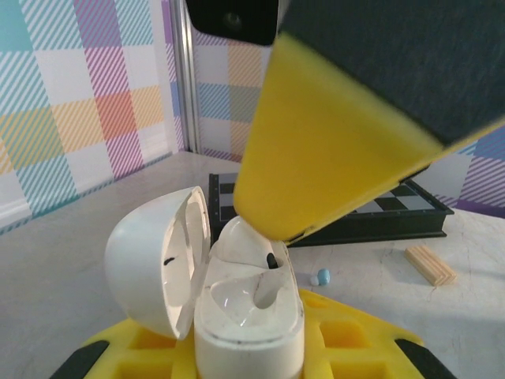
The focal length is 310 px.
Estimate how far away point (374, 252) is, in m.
0.432
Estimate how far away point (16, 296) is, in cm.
36.3
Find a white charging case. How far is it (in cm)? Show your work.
Pixel: (248, 313)
Opposite edges: (128, 215), (302, 360)
Apparent size = sqrt((302 - 128)**2 + (360 - 215)**2) = 226 px
True size ~ 4.2 cm
Distance from the camera = focal length * true size / apparent size = 310 * 4.2 / 226 = 5.8 cm
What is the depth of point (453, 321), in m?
0.326
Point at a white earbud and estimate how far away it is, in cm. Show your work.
Pixel: (248, 244)
Opposite edges: (220, 237), (272, 246)
Apparent size = sqrt((272 - 220)**2 + (246 - 237)**2) = 53 px
True size ~ 1.3 cm
Distance from the camera = focal length * true size / apparent size = 310 * 1.3 / 53 = 7.6 cm
